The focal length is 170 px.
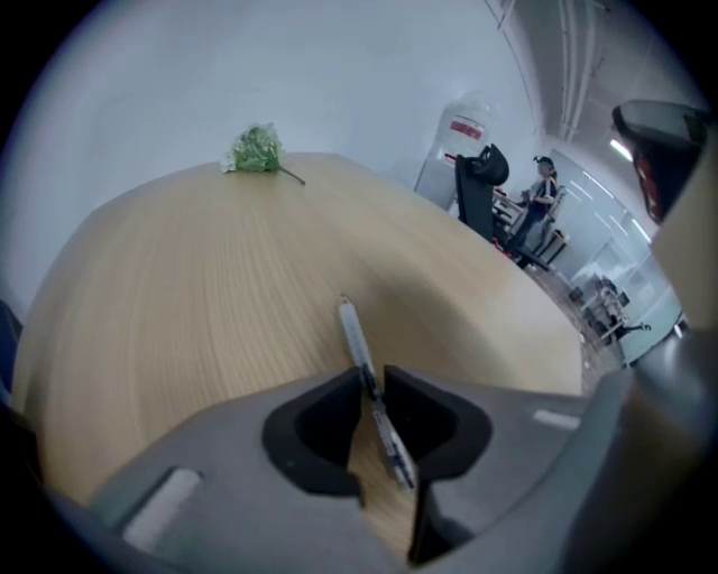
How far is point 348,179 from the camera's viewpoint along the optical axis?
39.8cm

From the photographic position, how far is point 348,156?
681 millimetres

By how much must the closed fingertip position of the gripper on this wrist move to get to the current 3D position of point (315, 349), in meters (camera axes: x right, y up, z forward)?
(-0.046, 0.005, 0.010)

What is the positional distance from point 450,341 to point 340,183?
397mm

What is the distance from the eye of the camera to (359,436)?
0.320ft

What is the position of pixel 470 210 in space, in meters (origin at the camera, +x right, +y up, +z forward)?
(0.451, 0.329, 0.637)

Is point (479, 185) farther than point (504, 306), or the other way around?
point (479, 185)

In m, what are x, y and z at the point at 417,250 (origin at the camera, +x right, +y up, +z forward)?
(0.074, 0.051, 0.239)

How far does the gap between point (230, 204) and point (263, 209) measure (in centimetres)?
6.9

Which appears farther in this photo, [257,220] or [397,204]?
[397,204]

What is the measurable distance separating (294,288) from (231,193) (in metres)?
0.28

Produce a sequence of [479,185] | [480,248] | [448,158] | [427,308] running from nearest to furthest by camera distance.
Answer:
[427,308] → [480,248] → [479,185] → [448,158]

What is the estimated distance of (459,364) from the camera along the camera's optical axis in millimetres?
134

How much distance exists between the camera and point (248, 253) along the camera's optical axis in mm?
166

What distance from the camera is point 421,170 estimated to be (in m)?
1.02

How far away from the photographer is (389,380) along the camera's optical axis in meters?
0.09

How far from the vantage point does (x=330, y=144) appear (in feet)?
1.94

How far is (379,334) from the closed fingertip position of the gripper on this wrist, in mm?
32

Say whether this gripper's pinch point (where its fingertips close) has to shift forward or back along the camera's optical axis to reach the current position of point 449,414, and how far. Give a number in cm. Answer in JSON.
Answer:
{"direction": "back", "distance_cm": 5.5}

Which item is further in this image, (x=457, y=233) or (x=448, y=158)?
(x=448, y=158)

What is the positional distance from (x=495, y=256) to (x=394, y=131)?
0.84m

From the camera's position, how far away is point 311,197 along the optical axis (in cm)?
28.6

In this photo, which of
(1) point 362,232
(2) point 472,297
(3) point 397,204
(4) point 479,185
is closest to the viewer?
(2) point 472,297

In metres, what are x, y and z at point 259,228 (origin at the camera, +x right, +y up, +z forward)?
(-0.144, 0.077, 0.199)

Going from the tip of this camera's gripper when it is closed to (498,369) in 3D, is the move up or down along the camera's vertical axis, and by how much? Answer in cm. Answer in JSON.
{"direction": "down", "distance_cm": 3.3}

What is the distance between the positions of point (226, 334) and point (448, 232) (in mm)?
369

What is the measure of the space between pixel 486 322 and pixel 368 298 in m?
0.14
